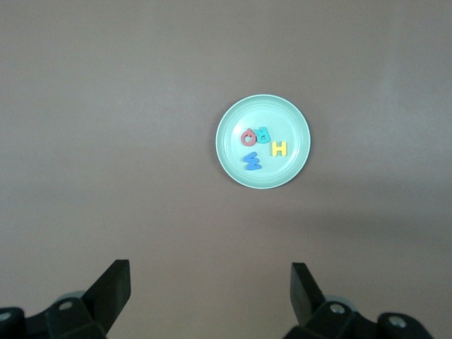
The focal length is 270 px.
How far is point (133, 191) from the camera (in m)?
0.640
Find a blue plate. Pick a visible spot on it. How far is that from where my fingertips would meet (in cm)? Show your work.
Where the fingertips would meet: pixel (211, 276), depth: about 16.4 cm
Blue plate: pixel (255, 127), depth: about 60.0 cm
Forward = object depth - fingertip depth = 60.0 - 16.4 = 43.6 cm
Right of the fingertips: about 7.0 cm
Down from the fingertips: about -16.1 cm
Total distance = sqrt(forward^2 + right^2 + down^2) = sqrt(43.6^2 + 7.0^2 + (-16.1)^2) = 47.0 cm
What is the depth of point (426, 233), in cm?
60.4
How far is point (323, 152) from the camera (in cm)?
60.0
